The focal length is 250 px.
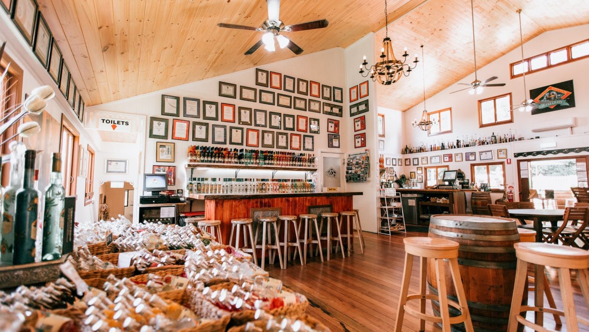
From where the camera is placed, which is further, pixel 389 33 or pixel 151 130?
pixel 389 33

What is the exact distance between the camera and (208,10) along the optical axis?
3.06 m

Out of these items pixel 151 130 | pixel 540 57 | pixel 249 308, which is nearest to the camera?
pixel 249 308

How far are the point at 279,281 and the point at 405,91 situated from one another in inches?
411

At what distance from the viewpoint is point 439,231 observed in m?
2.10

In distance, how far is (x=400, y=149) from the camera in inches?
450

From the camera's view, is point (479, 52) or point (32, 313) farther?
point (479, 52)

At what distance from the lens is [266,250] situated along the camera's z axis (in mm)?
4227

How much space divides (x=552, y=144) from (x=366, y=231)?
6.10 meters

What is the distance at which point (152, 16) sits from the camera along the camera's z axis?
269 cm

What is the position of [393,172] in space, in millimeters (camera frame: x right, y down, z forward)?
(4290, 268, 10945)

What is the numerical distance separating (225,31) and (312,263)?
12.5 feet

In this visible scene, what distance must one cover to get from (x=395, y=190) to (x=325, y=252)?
3.05 metres

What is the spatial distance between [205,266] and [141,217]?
12.9ft

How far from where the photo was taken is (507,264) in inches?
72.9

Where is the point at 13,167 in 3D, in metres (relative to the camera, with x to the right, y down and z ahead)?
(-0.98, 0.00, 0.88)

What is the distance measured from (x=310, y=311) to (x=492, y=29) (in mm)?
9063

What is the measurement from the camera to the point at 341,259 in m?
4.28

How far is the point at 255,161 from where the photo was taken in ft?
19.6

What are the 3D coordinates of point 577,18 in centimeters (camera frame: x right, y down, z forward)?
(771, -402, 689)

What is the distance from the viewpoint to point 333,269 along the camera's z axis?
3.77 m

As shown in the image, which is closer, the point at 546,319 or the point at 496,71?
the point at 546,319

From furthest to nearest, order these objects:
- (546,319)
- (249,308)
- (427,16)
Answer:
(427,16) → (546,319) → (249,308)
